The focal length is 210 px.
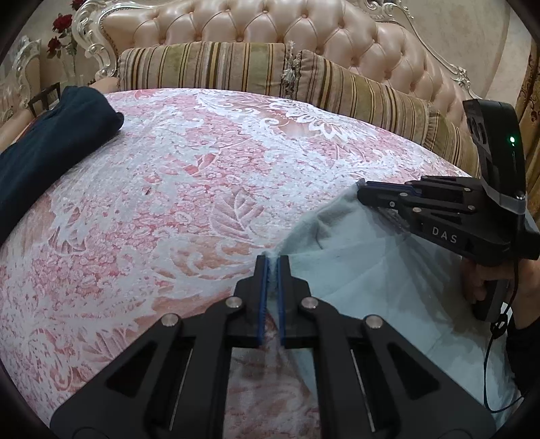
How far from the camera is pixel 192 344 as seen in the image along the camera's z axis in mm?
62

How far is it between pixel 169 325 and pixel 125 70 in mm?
685

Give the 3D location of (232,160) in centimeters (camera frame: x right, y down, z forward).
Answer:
(-3.8, -4.7, 18.8)

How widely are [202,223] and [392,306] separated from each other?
0.145 metres

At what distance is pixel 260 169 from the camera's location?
0.187 m

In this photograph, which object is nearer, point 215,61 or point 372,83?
point 215,61

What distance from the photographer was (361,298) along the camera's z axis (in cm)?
11.5

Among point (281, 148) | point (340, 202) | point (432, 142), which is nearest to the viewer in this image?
point (340, 202)

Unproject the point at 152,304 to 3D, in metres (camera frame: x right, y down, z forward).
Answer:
(-0.071, 0.055, 0.098)

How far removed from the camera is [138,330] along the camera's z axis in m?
0.085

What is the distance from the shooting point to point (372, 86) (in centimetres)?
50.6

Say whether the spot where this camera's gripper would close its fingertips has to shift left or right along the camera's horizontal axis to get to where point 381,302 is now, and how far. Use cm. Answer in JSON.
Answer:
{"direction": "right", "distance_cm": 7.2}

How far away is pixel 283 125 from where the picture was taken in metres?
0.249

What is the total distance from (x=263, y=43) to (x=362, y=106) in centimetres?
33.3

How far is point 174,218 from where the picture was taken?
13.7 centimetres

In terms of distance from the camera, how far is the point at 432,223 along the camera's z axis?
4.55 inches

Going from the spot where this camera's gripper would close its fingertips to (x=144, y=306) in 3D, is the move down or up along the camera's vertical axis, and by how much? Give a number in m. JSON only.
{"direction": "down", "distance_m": 0.022}

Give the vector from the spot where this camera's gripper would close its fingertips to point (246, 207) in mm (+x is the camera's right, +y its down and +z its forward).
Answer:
(-20, -37, 27)

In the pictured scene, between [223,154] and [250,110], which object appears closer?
[223,154]

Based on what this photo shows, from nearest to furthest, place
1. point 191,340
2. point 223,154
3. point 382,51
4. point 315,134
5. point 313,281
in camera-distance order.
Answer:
point 191,340 < point 313,281 < point 223,154 < point 315,134 < point 382,51

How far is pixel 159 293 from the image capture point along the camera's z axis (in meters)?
0.103

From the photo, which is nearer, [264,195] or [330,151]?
[264,195]

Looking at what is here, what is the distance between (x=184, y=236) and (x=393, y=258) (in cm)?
15.5

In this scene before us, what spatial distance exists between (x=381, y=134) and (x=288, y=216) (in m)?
0.278

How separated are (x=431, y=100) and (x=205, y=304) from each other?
3.385 ft

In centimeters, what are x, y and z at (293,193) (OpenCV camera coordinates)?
(1.8, -1.5, 17.7)

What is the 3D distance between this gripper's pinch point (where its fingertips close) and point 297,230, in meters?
0.027
